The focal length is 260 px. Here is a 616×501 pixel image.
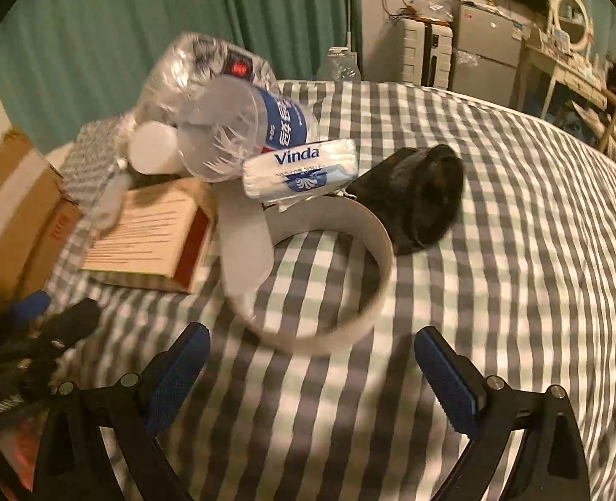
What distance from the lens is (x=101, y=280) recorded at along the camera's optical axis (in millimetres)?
153

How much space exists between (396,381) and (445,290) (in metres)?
0.056

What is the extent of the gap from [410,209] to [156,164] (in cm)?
14.4

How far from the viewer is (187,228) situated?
0.140 meters

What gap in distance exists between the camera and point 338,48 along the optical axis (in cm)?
101.8

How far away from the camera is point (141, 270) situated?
0.413 feet

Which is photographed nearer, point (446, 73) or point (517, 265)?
point (517, 265)

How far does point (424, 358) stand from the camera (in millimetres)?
95

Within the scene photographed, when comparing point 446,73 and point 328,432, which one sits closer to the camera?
point 328,432

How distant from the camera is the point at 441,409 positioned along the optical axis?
0.309ft

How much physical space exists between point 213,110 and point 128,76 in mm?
1159

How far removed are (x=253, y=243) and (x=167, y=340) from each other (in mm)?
82

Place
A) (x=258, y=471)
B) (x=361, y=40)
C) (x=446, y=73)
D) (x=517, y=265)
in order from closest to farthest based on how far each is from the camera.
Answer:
(x=258, y=471), (x=517, y=265), (x=446, y=73), (x=361, y=40)

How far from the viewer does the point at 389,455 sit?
87mm

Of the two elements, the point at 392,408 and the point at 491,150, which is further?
the point at 491,150

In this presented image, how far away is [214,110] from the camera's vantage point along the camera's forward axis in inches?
4.58

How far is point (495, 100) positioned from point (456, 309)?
5.223 feet

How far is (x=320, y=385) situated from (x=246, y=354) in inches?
1.55

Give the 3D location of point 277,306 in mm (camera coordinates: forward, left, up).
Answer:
(131, 16, -29)

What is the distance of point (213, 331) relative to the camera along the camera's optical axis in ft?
0.421

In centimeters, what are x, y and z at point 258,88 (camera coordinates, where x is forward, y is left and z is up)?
(11.4, 2.6, 8.4)

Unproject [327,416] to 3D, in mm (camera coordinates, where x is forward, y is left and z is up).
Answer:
(101, -9, -75)

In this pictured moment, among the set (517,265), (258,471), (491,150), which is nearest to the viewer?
(258,471)
